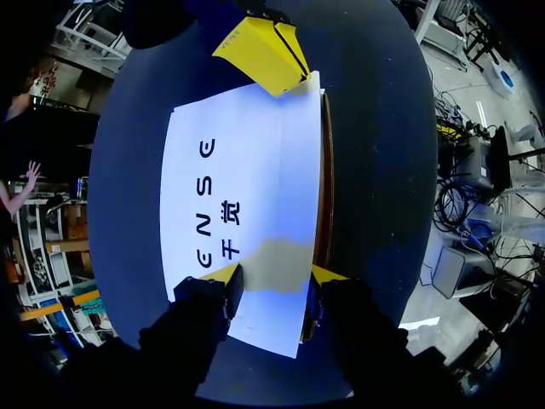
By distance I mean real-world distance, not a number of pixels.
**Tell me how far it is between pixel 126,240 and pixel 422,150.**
About 41 cm, straight-line.

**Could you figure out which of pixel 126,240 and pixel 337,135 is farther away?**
The more distant is pixel 126,240.

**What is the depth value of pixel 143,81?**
Looks like 21 cm.

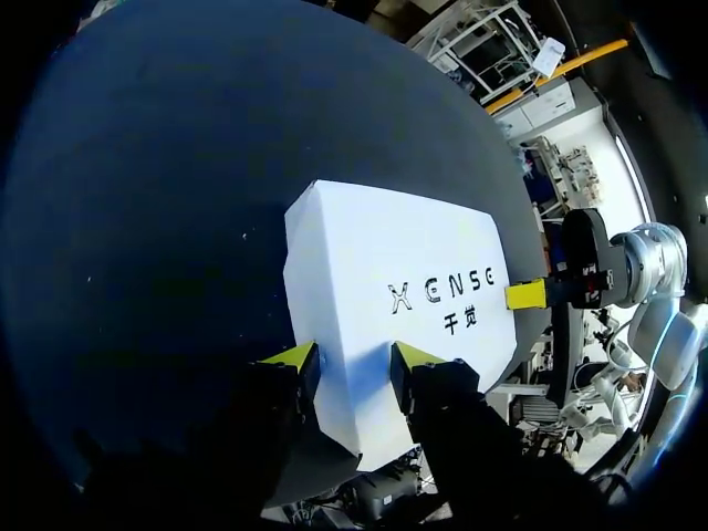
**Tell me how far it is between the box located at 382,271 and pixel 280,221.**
About 7 cm, straight-line.

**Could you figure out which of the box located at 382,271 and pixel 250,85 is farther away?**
The more distant is pixel 250,85.

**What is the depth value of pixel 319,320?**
Looks like 11 cm.

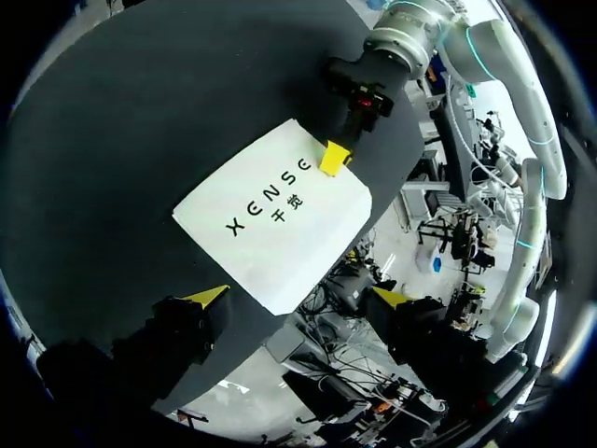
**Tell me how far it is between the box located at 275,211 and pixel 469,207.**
About 199 cm, straight-line.

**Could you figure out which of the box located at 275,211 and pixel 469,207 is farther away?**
The more distant is pixel 469,207.

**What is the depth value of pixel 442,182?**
Looks like 120 cm.

